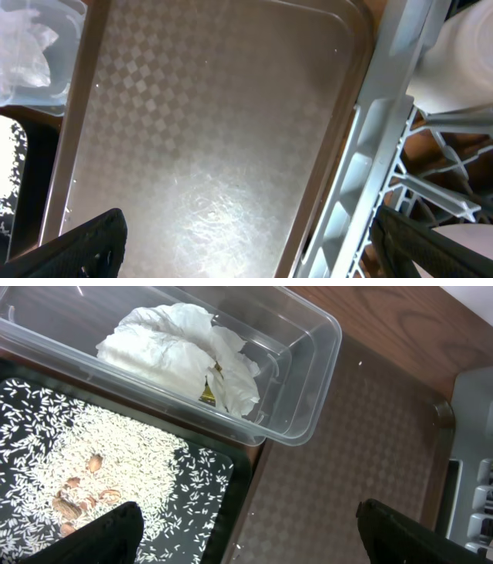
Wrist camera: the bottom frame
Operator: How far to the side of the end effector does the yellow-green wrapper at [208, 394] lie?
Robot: left: 3.9 cm
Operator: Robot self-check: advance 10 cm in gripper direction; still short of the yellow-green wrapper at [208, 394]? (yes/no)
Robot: yes
